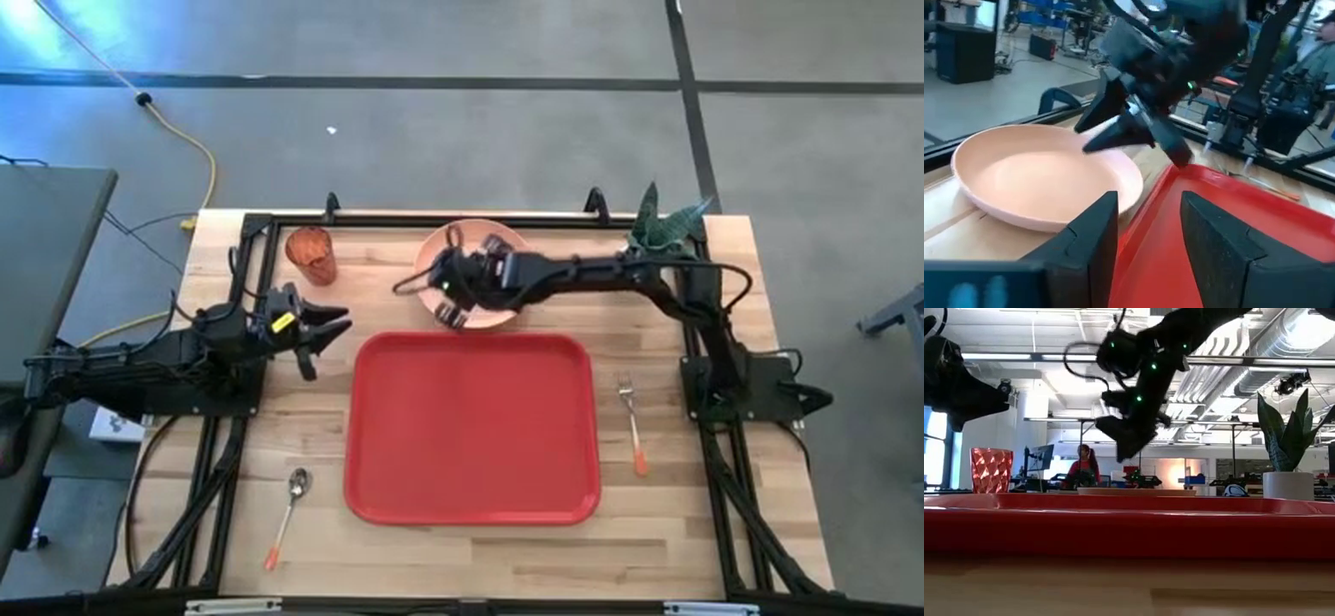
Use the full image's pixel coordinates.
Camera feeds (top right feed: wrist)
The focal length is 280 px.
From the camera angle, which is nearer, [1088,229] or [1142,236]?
[1088,229]

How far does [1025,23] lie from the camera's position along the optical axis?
205.64 inches

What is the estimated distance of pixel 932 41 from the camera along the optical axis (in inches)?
131.05

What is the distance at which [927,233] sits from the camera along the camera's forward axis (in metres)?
0.272

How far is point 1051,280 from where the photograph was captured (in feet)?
0.115

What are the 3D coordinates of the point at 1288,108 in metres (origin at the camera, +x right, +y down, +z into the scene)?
(1.000, -0.290, 1.770)

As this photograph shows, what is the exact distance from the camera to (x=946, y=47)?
122.94 inches

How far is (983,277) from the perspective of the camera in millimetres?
34

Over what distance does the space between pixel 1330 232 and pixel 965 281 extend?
579 mm

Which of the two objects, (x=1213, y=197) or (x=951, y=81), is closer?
(x=1213, y=197)

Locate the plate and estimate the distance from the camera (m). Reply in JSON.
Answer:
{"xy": [1039, 174], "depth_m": 0.417}

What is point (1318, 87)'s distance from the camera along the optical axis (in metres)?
1.457

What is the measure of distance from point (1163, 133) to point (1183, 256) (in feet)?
0.547

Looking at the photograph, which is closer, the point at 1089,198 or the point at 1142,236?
the point at 1142,236

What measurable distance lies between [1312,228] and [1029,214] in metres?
0.462

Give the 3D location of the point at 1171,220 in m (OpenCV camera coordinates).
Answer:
(0.060, 0.094, 0.397)

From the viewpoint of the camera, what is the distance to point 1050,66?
17.027ft

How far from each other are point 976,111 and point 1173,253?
2932 millimetres
